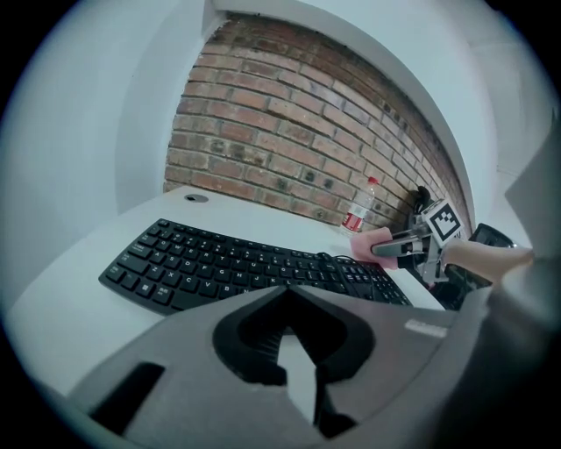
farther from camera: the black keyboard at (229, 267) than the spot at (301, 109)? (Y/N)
N
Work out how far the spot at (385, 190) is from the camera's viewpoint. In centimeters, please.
51.8 centimeters
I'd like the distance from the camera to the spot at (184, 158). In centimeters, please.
35.8 centimeters
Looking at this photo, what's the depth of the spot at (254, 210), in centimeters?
39.4 centimeters
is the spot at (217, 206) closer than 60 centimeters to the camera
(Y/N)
Y
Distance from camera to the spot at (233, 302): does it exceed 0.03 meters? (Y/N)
Y
